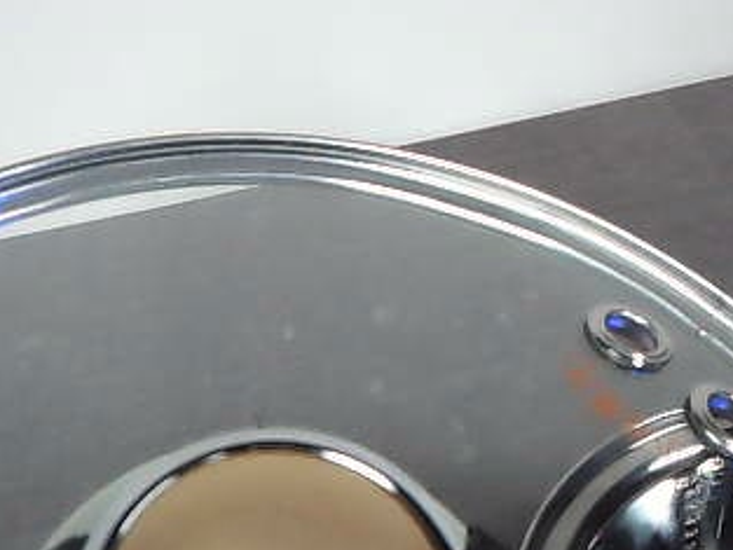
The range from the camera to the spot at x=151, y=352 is 70 cm.
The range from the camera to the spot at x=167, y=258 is 73 cm.
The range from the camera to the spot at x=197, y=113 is 85 cm.
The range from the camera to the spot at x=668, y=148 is 87 cm.
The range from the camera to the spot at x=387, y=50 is 86 cm.
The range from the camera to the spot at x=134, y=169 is 21 cm.
